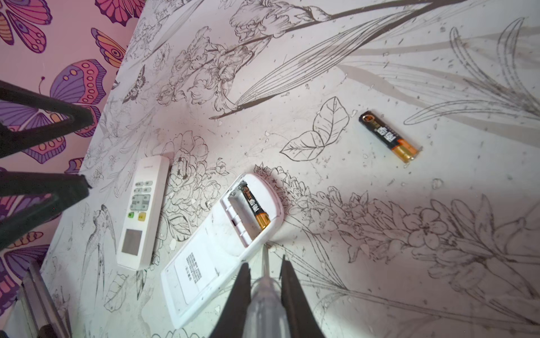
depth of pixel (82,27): 46.6 cm
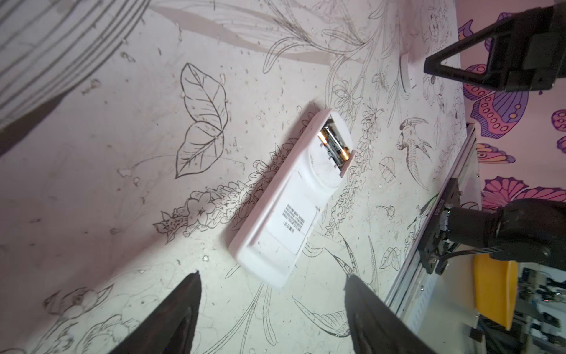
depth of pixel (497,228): 31.3 cm
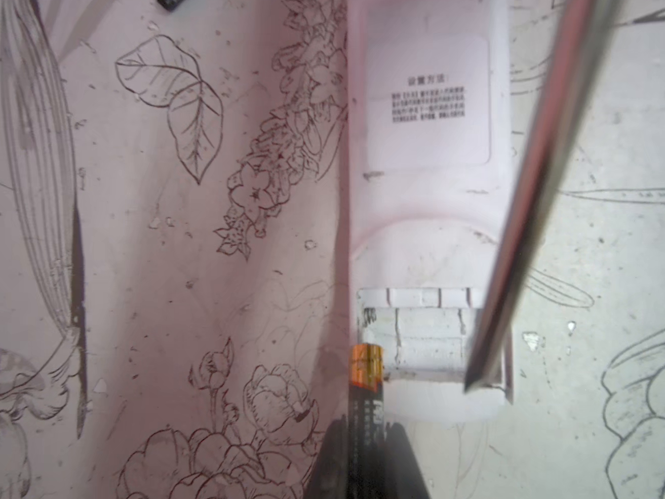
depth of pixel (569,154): 11.6 cm
